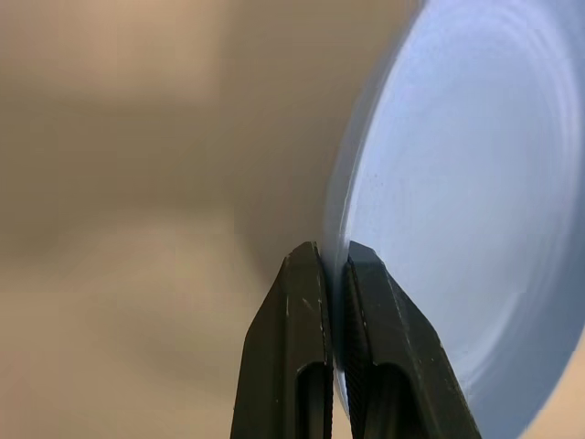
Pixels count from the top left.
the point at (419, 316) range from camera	7.1 cm.
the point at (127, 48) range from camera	10.5 cm.
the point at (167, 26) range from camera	11.0 cm.
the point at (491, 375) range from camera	16.4 cm.
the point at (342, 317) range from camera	7.8 cm.
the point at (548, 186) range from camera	17.8 cm.
